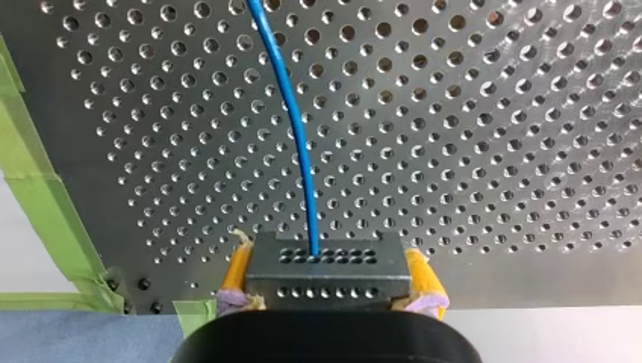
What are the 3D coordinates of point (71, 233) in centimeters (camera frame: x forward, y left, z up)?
(36.7, 20.1, -3.2)

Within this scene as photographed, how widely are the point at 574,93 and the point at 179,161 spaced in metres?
0.256

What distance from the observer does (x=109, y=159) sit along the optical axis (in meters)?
0.322

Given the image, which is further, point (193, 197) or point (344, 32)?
point (193, 197)

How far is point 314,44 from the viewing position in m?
0.263

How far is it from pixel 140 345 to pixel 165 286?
0.441 feet

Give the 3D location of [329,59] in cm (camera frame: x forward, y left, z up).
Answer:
(26.8, -0.4, 7.9)

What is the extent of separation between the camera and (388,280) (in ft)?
0.371

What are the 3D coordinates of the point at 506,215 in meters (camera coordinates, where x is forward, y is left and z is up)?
(0.329, -0.132, -0.015)

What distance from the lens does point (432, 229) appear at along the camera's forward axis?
0.341 meters

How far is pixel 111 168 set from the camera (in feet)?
1.068

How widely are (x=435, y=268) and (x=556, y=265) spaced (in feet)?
0.297

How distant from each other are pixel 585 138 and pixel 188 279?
316mm

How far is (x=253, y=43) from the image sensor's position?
10.44 inches

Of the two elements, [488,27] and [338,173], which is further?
[338,173]

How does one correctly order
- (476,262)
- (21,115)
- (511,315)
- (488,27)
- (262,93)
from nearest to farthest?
(488,27)
(262,93)
(21,115)
(476,262)
(511,315)

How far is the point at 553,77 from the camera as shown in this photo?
0.266 m

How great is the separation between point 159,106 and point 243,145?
58 millimetres

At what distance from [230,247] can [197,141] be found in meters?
0.097

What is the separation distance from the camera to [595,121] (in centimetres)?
28.0

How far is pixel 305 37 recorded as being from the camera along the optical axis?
0.858ft

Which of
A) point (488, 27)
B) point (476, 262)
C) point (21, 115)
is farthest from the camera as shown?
point (476, 262)
